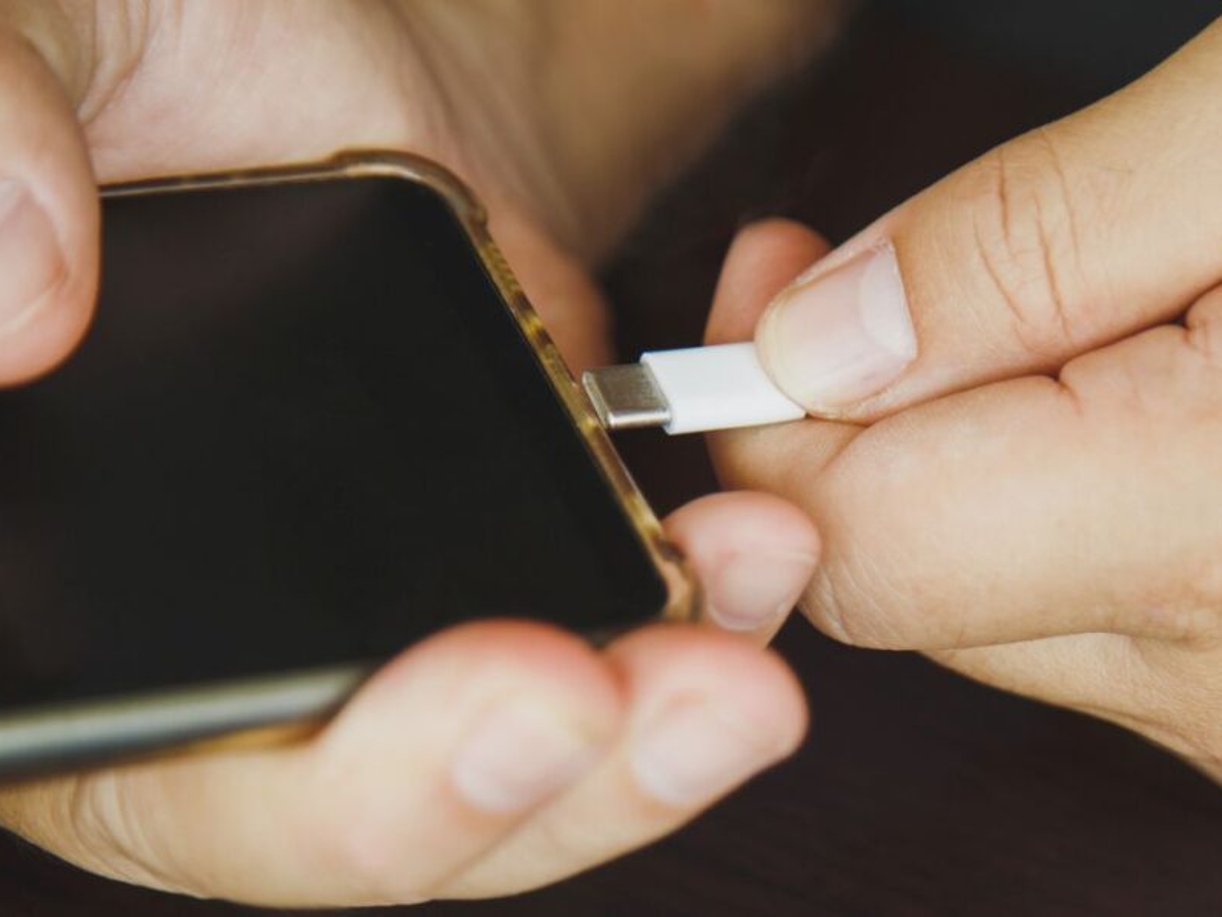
### The usb-c connector: how wide?
About 0.010 m.

